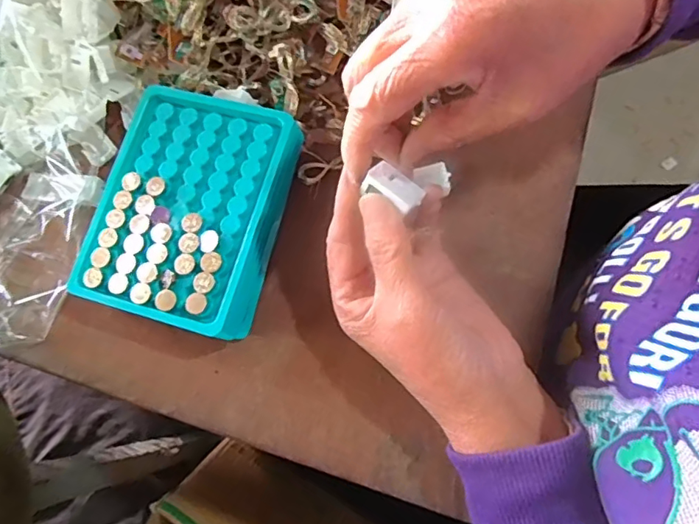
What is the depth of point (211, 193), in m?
0.30
